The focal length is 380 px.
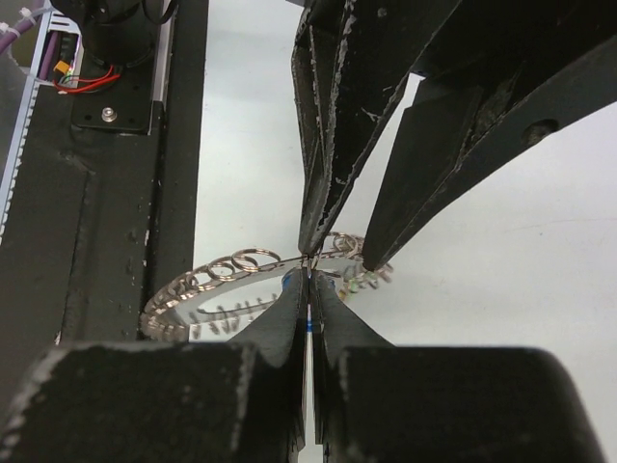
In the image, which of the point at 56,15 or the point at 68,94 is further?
the point at 56,15

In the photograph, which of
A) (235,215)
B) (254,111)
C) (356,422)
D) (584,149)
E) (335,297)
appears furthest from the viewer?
(584,149)

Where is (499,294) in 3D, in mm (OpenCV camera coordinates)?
(209, 68, 419)

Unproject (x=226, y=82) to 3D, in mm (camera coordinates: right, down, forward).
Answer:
(-99, -173, 429)

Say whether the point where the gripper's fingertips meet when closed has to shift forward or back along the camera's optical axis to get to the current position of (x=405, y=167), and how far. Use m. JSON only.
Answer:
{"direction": "back", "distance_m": 0.020}

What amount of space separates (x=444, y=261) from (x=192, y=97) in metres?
0.334

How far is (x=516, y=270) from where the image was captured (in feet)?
1.423

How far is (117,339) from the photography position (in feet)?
1.044

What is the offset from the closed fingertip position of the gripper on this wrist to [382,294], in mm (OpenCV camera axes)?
(73, 46, 240)

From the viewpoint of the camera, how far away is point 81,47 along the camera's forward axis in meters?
0.400

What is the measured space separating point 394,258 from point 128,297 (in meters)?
0.263

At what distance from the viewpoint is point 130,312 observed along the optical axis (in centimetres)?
32.7

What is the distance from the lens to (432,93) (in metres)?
0.119

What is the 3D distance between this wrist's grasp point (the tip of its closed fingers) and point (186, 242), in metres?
0.246

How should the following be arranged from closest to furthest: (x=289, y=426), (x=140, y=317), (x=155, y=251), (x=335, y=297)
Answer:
(x=289, y=426)
(x=335, y=297)
(x=140, y=317)
(x=155, y=251)

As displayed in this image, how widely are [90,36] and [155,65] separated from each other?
67 millimetres

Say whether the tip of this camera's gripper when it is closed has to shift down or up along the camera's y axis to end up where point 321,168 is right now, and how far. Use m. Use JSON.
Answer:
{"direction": "up", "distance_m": 0.038}

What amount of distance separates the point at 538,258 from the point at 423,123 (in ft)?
1.326

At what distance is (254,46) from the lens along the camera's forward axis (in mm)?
452

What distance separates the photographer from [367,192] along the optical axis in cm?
42.4

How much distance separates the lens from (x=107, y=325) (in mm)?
320

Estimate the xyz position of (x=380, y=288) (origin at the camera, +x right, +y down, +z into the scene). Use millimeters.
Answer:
(70, 57, 391)

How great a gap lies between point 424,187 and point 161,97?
0.369m

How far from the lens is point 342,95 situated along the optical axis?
3.94 inches

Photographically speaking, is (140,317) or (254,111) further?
(254,111)

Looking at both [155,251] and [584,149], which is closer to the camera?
[155,251]

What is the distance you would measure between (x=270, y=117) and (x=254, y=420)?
417 millimetres
